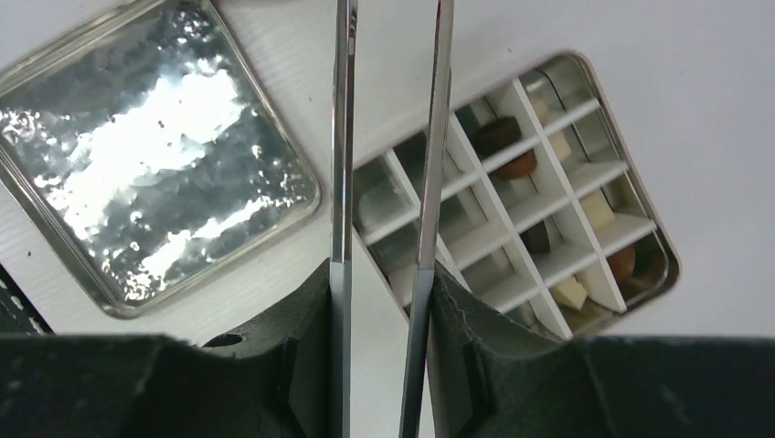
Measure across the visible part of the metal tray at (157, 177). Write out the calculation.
Real size: about 18.9 cm
Edges: (71, 32), (212, 272)
Size in the image = sqrt((212 - 71)^2 + (272 - 32)^2) = 278 px
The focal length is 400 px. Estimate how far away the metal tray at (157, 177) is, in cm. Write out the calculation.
Distance from the camera = focal length * real size / size in the image = 400 * 18.9 / 278 = 27.2 cm
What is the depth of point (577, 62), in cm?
25.1
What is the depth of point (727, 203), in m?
0.322
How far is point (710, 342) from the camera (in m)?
0.034
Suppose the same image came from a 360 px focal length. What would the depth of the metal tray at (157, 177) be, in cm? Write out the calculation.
Distance from the camera = focal length * real size / size in the image = 360 * 18.9 / 278 = 24.5 cm
